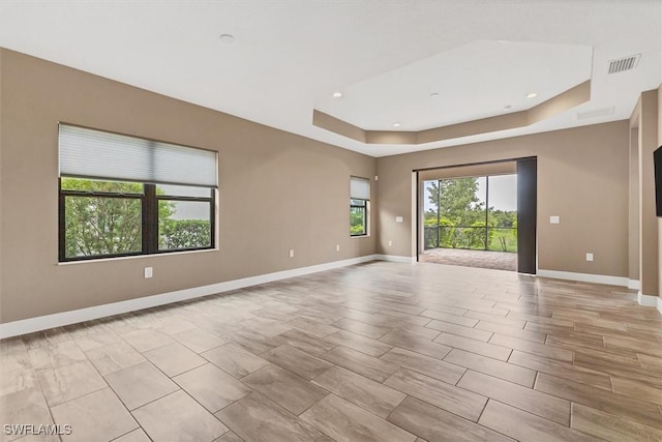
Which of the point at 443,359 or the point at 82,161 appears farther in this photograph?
the point at 82,161

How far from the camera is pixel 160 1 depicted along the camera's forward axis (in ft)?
7.38

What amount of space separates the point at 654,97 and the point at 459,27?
3.25 meters

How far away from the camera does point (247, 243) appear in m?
4.90

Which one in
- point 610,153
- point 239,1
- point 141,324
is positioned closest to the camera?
point 239,1

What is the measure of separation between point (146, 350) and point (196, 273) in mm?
1717

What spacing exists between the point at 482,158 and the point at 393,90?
312 cm

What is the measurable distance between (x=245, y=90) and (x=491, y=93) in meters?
3.58

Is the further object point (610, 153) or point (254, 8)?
point (610, 153)

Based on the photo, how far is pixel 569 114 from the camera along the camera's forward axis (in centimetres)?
460

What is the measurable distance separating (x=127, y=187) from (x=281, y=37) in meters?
2.63

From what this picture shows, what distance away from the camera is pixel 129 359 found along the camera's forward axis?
95.4 inches

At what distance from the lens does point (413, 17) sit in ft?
7.75

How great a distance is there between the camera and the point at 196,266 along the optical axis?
4.23 m

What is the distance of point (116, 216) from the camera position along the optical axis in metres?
3.63

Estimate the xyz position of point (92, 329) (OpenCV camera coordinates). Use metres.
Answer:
(-2.46, 1.12, 3.04)

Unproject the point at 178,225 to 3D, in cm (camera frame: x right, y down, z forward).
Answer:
(-217, 6, 420)

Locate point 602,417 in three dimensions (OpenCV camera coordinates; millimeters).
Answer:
(1570, 1137, 1707)

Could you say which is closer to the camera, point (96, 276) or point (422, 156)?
point (96, 276)

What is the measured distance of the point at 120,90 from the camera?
3.53 m

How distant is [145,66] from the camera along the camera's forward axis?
126 inches

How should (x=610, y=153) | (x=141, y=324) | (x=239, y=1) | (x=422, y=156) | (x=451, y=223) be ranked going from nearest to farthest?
(x=239, y=1), (x=141, y=324), (x=610, y=153), (x=422, y=156), (x=451, y=223)

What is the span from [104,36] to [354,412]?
3676mm
